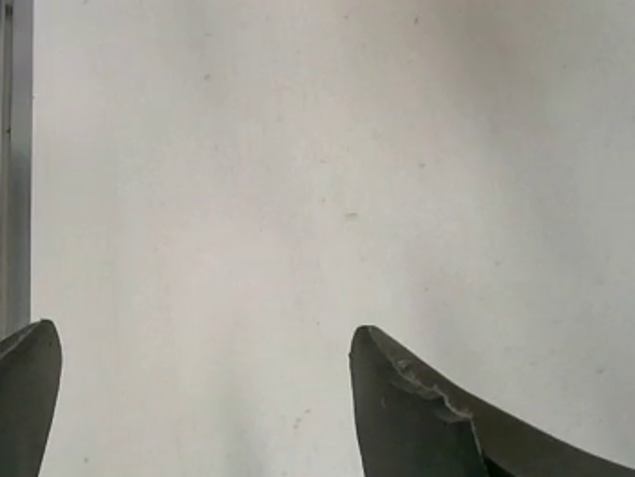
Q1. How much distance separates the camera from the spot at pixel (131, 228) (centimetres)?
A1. 41.9 cm or so.

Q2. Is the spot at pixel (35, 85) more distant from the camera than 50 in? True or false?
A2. false

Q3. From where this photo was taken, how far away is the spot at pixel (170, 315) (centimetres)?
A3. Its depth is about 38.7 cm.

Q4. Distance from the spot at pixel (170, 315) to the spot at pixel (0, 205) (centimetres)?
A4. I'd say 17.0 cm.

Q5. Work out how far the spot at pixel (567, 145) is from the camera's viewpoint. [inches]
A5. 14.3 in from the camera.

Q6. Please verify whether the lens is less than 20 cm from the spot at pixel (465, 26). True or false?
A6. false

